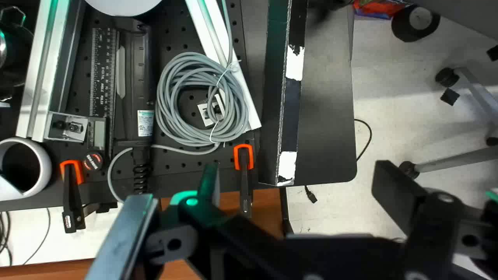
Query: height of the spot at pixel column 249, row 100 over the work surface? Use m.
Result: Approximately 0.023 m.
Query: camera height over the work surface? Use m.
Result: Approximately 0.453 m.
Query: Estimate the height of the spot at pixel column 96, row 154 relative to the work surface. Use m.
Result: Approximately 0.016 m.
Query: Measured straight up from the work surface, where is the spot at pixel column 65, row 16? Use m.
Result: Approximately 0.024 m.
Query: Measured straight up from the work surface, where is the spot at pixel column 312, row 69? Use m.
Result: Approximately 0.000 m.
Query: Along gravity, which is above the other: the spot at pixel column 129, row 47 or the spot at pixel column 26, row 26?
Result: The spot at pixel column 129, row 47.
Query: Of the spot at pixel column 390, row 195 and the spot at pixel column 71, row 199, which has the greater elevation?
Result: The spot at pixel column 390, row 195.
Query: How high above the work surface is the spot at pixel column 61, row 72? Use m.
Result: Approximately 0.016 m.
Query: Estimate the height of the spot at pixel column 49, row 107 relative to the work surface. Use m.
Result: Approximately 0.022 m.
